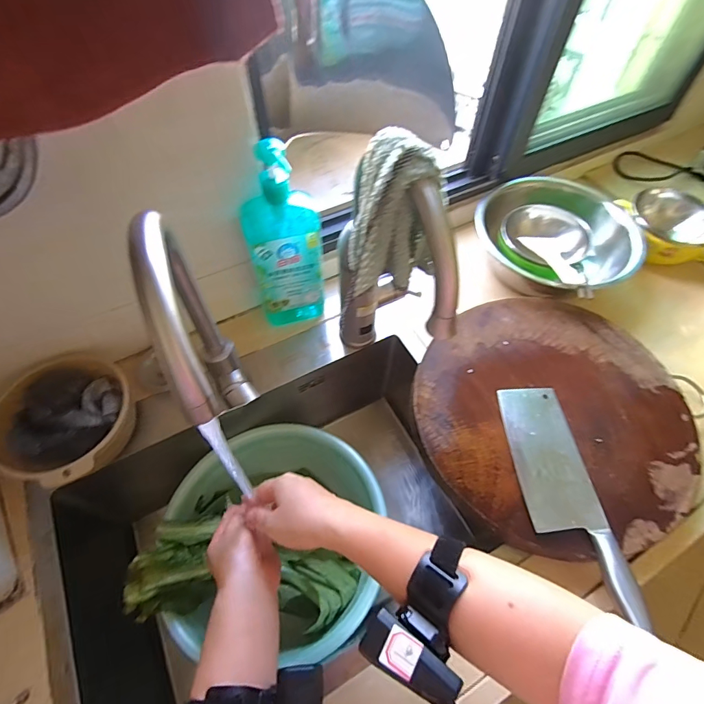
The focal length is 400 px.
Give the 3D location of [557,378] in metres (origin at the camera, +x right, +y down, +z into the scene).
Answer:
(0.289, 0.038, 0.569)

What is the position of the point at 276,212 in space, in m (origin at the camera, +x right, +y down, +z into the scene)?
(-0.095, -0.176, 0.510)

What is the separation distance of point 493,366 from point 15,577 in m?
0.646

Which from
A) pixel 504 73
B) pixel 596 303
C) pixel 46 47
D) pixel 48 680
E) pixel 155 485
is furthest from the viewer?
pixel 155 485

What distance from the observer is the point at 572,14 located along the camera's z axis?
0.558 m

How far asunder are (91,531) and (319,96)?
0.835 meters

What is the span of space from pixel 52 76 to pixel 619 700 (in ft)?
1.447

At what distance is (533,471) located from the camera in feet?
1.621

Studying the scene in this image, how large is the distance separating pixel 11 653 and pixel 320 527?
0.391 meters

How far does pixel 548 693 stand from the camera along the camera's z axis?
0.254 m

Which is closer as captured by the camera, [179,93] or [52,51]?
[52,51]

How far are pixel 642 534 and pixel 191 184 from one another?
39.72 inches

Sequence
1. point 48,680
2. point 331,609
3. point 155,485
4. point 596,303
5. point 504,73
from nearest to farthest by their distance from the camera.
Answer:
1. point 48,680
2. point 331,609
3. point 504,73
4. point 596,303
5. point 155,485

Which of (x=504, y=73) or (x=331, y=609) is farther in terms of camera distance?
(x=504, y=73)

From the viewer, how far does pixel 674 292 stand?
2.330 feet

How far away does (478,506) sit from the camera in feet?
1.574

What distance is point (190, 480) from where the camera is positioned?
634mm

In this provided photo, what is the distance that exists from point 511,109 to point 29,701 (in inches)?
39.22

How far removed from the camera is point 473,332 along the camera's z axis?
0.614 m

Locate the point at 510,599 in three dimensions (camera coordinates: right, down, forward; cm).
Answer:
(10.7, 16.7, 27.3)

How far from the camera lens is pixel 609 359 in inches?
23.05

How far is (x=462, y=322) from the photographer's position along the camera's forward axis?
62.2 centimetres

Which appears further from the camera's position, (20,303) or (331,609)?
(20,303)
